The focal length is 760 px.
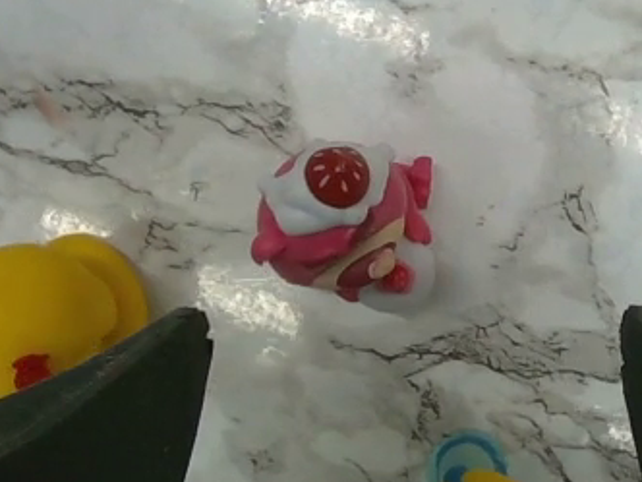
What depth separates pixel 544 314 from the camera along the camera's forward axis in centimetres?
21.3

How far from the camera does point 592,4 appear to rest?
203 millimetres

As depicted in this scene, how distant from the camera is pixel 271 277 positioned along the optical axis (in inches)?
8.88

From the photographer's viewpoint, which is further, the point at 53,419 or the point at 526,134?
the point at 526,134

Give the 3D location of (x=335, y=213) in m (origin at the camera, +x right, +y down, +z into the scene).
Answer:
(0.003, -0.006, 0.160)

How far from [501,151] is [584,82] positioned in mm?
31

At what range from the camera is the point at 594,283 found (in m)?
0.210

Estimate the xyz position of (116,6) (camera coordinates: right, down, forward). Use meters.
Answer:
(-0.057, -0.067, 0.226)

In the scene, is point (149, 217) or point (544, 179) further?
point (149, 217)

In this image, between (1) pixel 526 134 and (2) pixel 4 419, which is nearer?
(2) pixel 4 419

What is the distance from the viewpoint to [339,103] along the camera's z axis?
0.218 metres

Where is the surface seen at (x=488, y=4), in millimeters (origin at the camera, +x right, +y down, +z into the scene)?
(47, -66, 208)

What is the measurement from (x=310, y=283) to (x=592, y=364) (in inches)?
3.53

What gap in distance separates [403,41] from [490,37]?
2.5cm

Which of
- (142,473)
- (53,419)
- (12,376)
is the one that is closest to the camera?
(53,419)

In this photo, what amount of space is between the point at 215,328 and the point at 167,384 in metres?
0.096

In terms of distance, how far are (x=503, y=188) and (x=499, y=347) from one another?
46 millimetres

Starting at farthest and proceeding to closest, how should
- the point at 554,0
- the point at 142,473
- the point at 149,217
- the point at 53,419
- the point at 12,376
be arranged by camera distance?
the point at 149,217
the point at 554,0
the point at 12,376
the point at 142,473
the point at 53,419

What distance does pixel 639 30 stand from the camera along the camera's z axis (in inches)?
7.92

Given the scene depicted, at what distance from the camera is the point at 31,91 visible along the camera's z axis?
0.233 meters

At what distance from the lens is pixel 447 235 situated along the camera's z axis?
21.6 cm

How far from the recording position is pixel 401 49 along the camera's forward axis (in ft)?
0.700

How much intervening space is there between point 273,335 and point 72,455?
0.127 metres
